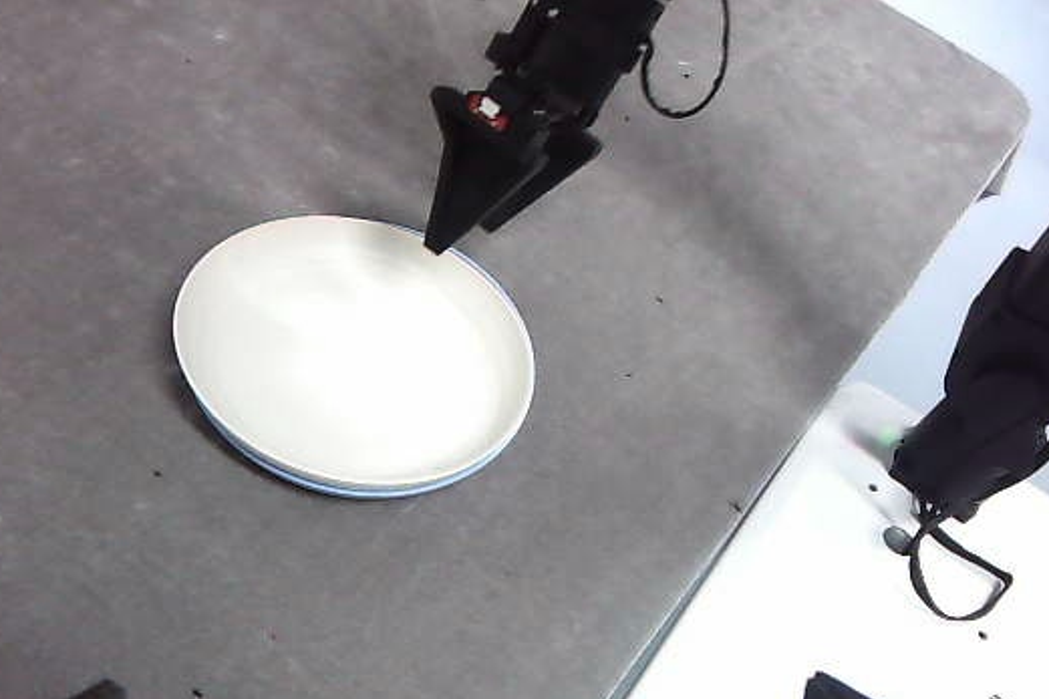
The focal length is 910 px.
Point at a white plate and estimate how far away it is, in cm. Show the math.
Location: (355, 349)
Edges: (176, 357), (532, 357)
Size in the image = 532 - 176 = 356 px
Actual size ≈ 20.0 cm
Depth = focal length · actual size / size in the image = 910 · 20.0 / 356 = 51.1 cm
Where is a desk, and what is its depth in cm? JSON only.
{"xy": [11, 303], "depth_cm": 51.6}
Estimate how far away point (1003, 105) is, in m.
0.83
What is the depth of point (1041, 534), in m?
0.57
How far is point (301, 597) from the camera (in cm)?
45.9
